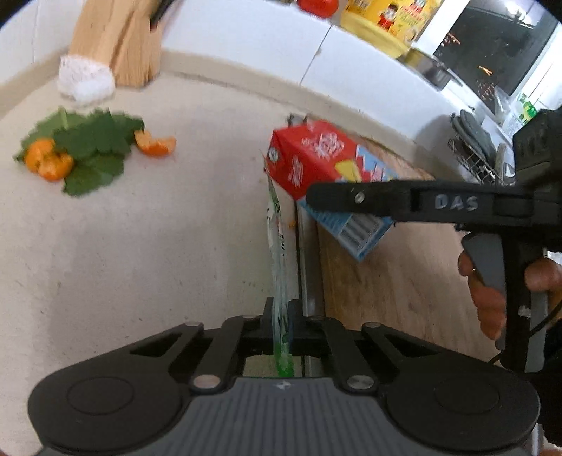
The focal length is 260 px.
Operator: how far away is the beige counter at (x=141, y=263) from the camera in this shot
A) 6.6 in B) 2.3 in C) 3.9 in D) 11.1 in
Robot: A
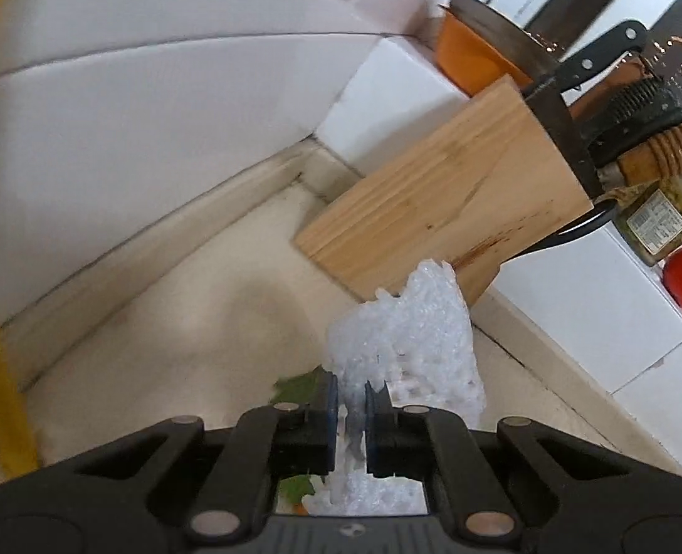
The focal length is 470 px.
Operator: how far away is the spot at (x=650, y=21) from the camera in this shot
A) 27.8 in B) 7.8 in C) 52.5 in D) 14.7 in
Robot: D
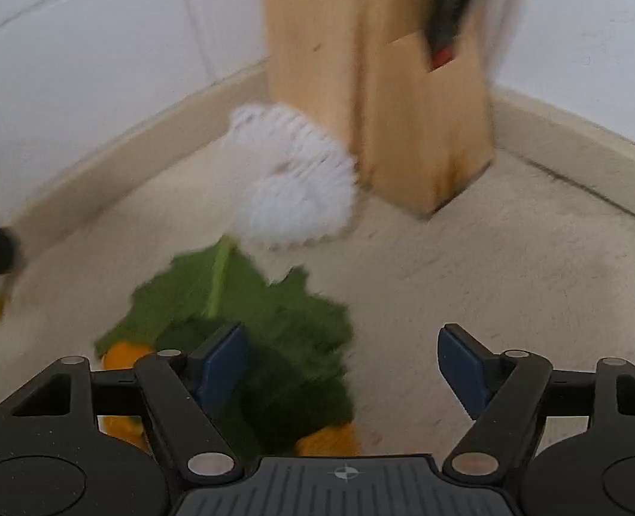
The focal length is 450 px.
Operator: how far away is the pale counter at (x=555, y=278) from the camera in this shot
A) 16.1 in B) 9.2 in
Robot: B
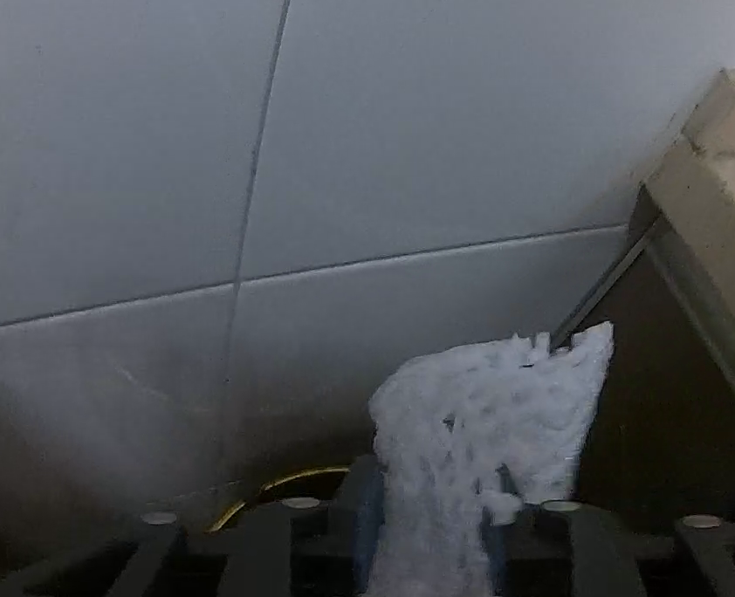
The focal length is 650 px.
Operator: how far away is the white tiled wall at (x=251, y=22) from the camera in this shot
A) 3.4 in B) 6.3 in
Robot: B
